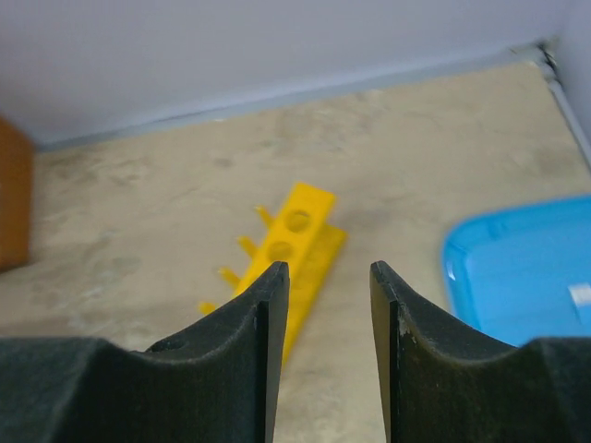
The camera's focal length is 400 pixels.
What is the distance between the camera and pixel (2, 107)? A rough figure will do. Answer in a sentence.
The estimated depth of pixel (2, 107) from the camera is 0.52 meters.
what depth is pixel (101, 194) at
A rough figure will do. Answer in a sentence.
As far as I can tell, pixel (101, 194) is 0.51 meters from the camera.
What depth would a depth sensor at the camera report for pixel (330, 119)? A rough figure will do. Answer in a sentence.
The distance between the lens and pixel (330, 119) is 0.49 meters.
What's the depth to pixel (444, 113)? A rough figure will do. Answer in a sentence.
From where the picture was taken, pixel (444, 113) is about 0.47 meters away.
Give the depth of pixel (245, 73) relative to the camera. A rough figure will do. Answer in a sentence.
From where the picture was taken, pixel (245, 73) is about 0.51 meters away.
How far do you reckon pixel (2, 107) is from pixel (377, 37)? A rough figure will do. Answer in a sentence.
The direct distance between pixel (2, 107) and pixel (377, 37) works out to 0.47 meters.
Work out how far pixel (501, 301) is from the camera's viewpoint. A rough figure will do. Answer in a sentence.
From where the picture was taken, pixel (501, 301) is about 0.35 meters away.
